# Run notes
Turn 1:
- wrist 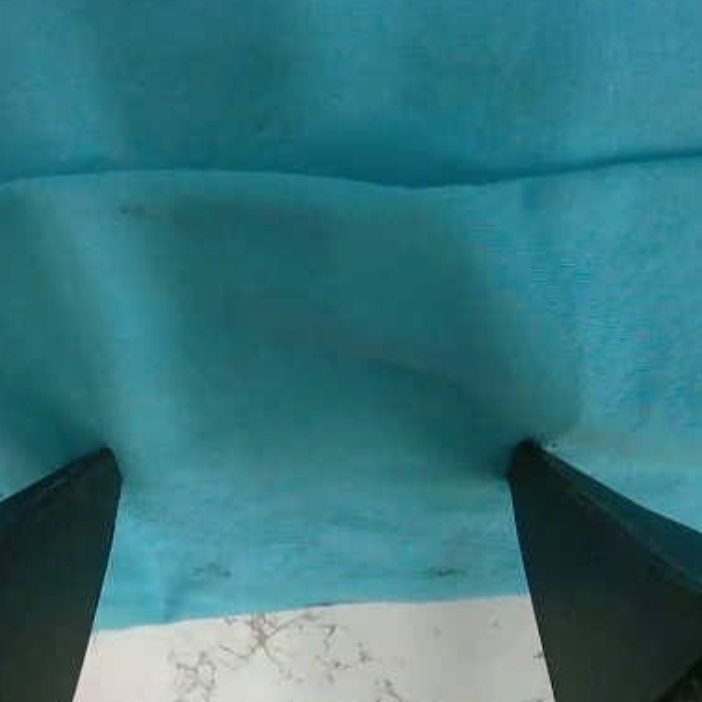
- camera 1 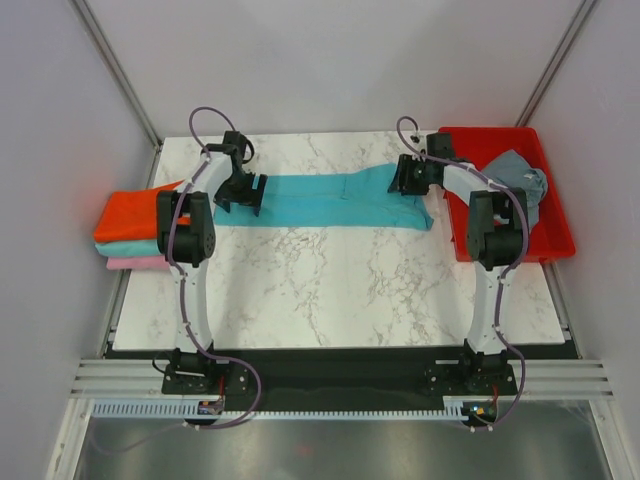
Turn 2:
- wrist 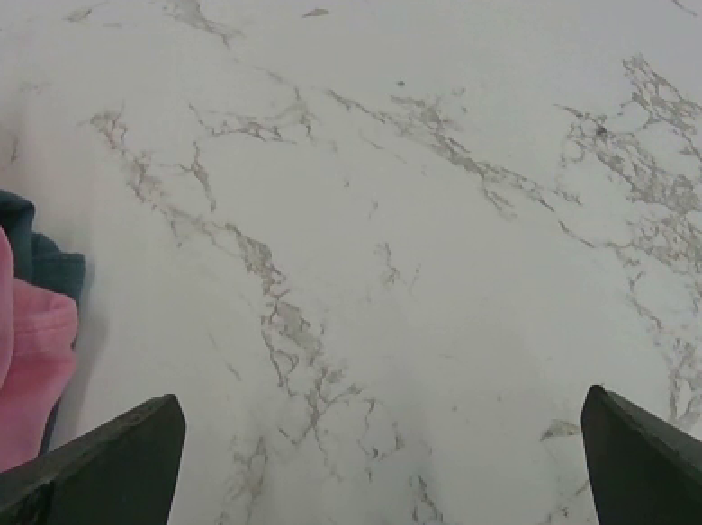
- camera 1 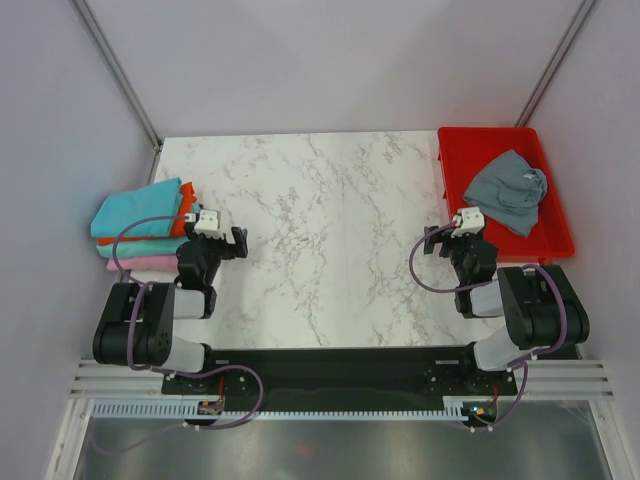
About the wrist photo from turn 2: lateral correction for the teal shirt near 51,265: left by 113 millimeters
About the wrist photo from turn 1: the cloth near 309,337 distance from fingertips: 32 millimeters
